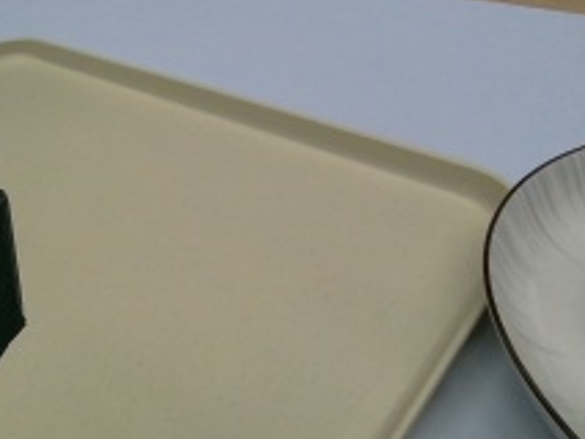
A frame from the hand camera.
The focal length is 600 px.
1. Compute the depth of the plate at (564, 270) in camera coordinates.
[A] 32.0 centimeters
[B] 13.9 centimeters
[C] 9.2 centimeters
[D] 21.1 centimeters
D
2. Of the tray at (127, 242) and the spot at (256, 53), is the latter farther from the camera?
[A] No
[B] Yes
B
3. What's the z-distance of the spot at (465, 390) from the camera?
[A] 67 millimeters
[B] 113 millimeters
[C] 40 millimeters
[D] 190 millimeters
D
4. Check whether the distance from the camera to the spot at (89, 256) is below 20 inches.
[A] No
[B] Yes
B
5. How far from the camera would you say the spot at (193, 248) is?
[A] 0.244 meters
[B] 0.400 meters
A
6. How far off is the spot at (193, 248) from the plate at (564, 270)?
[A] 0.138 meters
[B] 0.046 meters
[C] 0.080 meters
A
